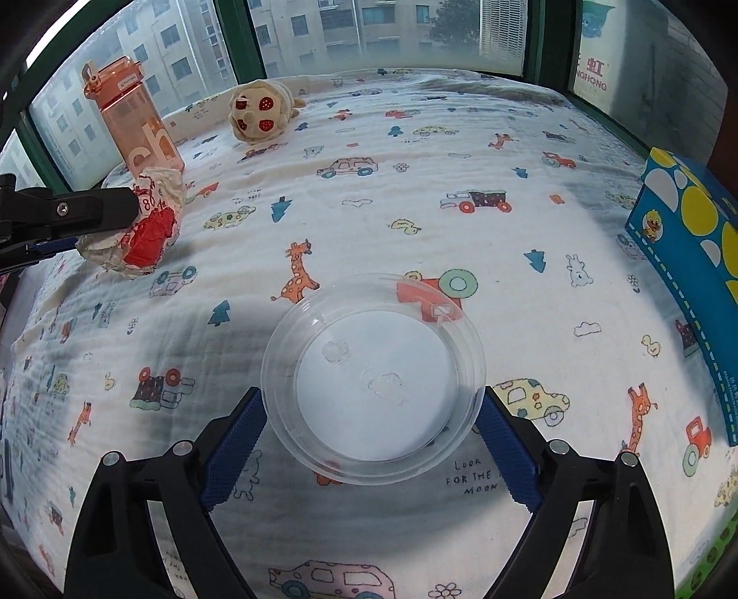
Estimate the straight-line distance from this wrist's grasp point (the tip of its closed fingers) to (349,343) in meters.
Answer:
0.027

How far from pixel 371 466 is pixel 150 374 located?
0.149 m

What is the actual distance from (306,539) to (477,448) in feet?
0.279

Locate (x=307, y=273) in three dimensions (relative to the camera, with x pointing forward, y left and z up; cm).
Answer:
(16.8, 3.7, 2.5)

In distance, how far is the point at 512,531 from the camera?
82 mm

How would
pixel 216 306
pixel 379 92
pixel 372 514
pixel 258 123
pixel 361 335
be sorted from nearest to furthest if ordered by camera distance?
1. pixel 372 514
2. pixel 361 335
3. pixel 216 306
4. pixel 258 123
5. pixel 379 92

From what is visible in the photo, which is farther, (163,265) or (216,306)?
(163,265)

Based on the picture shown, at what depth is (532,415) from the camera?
109 millimetres

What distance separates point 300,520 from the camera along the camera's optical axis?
3.82 inches

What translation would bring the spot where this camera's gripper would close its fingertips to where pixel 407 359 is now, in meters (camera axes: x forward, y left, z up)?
(0.003, -0.017, 0.015)

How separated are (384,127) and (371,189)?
0.442 feet

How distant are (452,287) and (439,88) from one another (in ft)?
1.416

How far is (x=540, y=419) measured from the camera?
0.351ft

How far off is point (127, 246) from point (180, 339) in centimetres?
8.0

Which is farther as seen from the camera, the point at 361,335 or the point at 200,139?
the point at 200,139

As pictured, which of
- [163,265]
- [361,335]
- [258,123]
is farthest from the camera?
[258,123]

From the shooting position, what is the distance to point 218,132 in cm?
37.0

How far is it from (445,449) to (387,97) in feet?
1.515

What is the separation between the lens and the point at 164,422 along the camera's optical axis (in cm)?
12.5

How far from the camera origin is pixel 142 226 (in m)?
0.094

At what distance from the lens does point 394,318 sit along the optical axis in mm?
144

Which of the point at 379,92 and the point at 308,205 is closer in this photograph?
the point at 308,205

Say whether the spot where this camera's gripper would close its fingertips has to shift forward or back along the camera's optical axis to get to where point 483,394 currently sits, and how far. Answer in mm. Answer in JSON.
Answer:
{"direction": "back", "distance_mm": 22}

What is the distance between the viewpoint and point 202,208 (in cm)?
22.9

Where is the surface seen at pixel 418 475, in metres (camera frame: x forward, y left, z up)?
(0.104, -0.021, -0.068)

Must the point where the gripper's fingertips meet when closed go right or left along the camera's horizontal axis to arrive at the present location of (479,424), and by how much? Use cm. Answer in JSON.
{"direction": "right", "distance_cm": 4.5}

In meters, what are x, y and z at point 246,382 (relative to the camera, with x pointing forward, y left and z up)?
(0.135, 0.063, -0.036)
